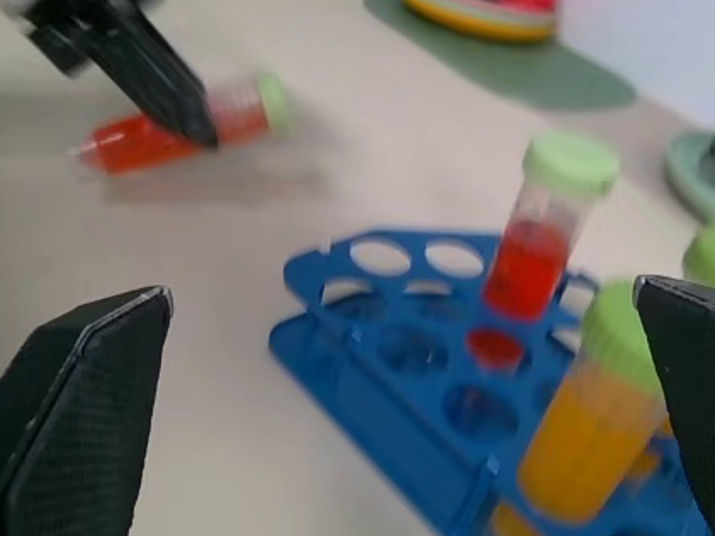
The spot at pixel (21, 441) — depth? Answer: ~2.4in
Compare the depth of the spot at pixel (337, 465) and the spot at pixel (693, 168). Which is farther? Answer: the spot at pixel (693, 168)
Tell me the distance from the viewpoint to the spot at pixel (152, 106). Answer: ~12.8in
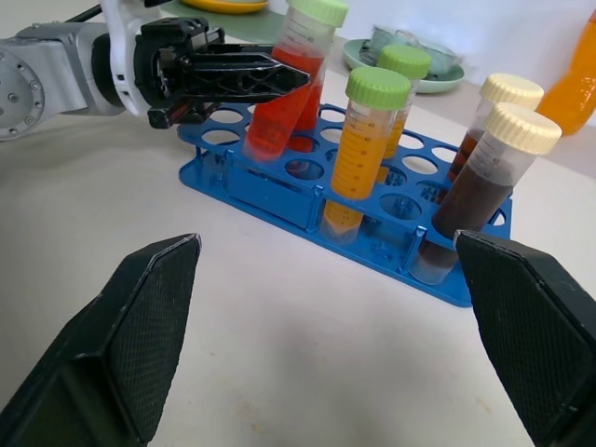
The spot at pixel (575, 142) — depth? Answer: ~19.7in
Compare the depth of the spot at pixel (399, 258) and the spot at pixel (577, 45). Which is farther? Answer: the spot at pixel (577, 45)
Tell me the distance from the viewpoint to the spot at pixel (484, 141). Answer: ~7.6in
